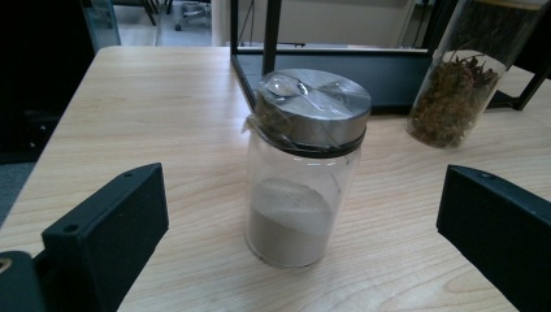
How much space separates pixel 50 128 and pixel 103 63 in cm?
111.6

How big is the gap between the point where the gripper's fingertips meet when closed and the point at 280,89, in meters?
0.041

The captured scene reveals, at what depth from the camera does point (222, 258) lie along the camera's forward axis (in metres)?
0.178

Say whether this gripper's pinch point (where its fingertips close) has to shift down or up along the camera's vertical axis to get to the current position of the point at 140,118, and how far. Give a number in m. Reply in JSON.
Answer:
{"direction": "up", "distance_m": 0.046}

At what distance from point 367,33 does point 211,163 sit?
1694mm

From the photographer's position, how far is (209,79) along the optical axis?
15.16 inches

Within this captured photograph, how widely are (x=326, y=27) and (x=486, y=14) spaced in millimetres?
1466

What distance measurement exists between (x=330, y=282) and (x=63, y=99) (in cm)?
154.0

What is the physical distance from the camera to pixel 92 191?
0.209m

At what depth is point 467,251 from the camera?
0.080 meters

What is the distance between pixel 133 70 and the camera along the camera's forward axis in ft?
1.259

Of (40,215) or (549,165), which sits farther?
(549,165)

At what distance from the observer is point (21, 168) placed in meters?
1.064

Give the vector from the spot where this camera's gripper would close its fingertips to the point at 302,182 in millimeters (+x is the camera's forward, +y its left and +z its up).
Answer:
(21, -3, -5)

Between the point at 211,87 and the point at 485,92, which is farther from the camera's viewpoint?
the point at 211,87

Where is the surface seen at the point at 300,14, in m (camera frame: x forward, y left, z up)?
(1.497, -0.134, 0.752)

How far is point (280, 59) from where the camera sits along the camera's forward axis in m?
0.442

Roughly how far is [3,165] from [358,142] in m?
1.426

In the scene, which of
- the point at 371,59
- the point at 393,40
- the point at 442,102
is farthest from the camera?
the point at 393,40

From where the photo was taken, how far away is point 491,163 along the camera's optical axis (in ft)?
0.964

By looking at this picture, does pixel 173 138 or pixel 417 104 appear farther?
pixel 417 104

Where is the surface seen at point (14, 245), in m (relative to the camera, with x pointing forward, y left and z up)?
(0.171, 0.159, -0.054)

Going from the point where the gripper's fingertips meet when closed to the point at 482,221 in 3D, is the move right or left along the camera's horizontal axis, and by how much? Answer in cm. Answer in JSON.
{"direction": "right", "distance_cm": 4.6}

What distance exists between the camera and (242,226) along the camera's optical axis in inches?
7.82

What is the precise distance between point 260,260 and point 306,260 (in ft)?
0.096

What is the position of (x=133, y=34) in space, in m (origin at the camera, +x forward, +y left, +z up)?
(2.276, 1.157, 0.990)

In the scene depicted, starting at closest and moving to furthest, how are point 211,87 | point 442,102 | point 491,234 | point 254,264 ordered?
point 491,234 < point 254,264 < point 442,102 < point 211,87
